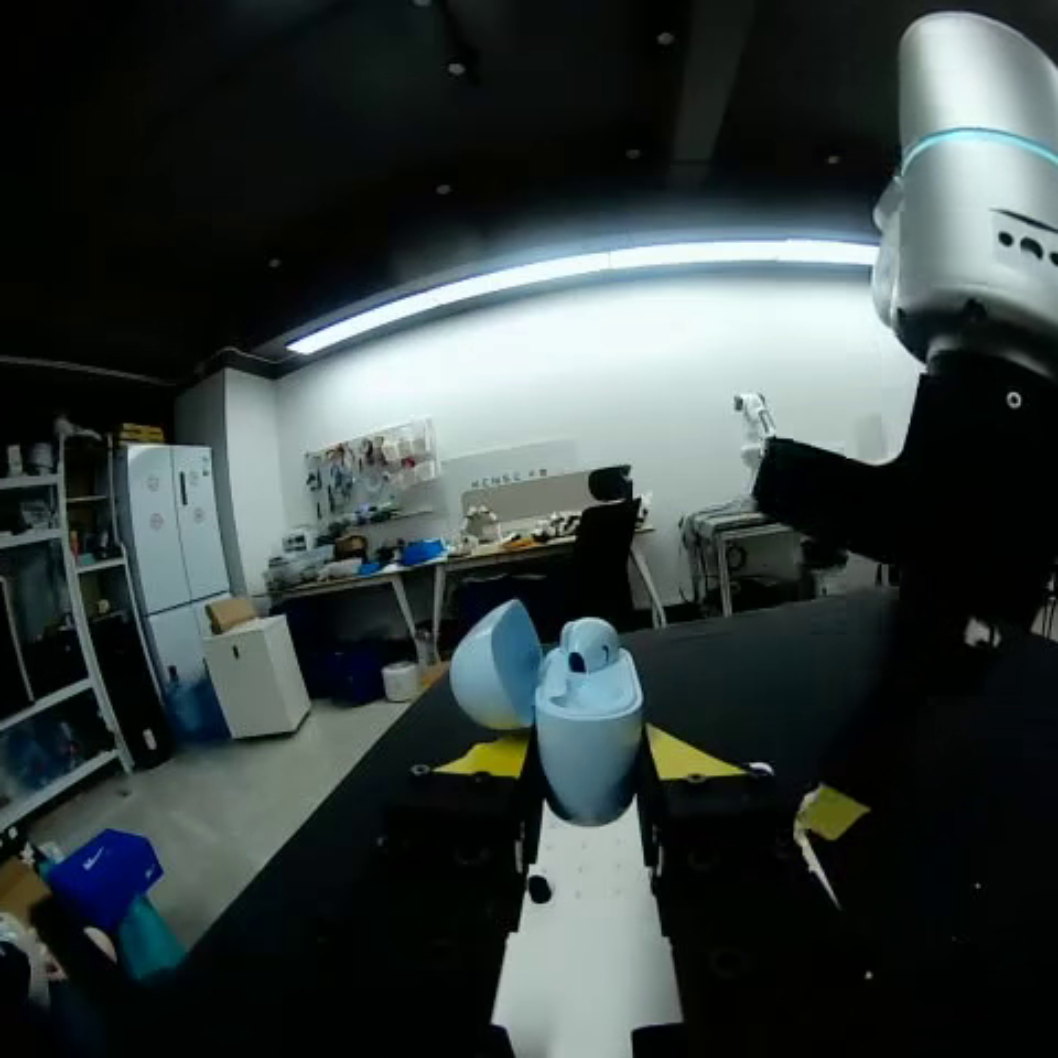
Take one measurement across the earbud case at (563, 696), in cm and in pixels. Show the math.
True span ≈ 4.9 cm
Edge pixels: (489, 615), (634, 773)
Span in the image = sqrt((634 - 489)^2 + (773 - 615)^2) = 214 px
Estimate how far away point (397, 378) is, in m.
3.079
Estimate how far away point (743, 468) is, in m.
2.986
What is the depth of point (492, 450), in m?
3.092
